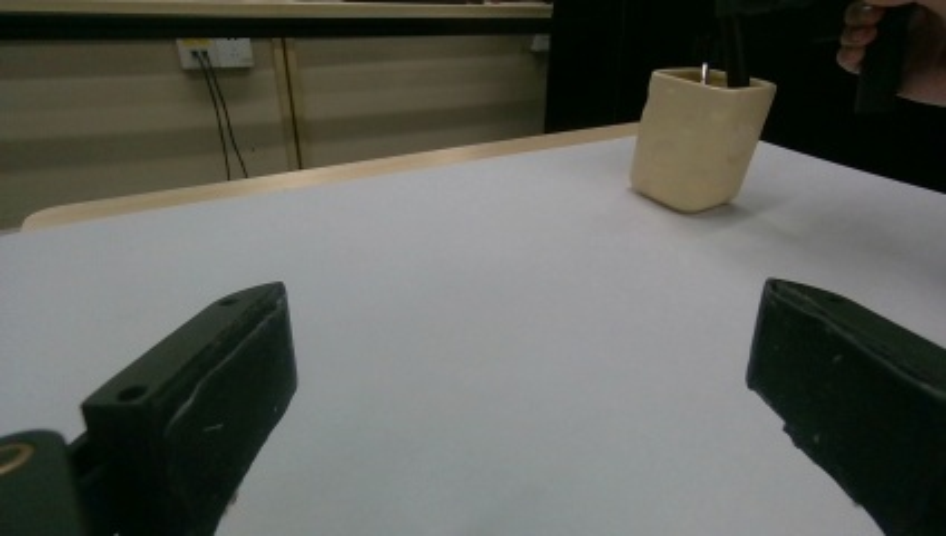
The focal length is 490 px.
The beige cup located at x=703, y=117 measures ninety-eight millimetres across.
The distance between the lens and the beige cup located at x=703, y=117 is three hundred eighty-six millimetres.
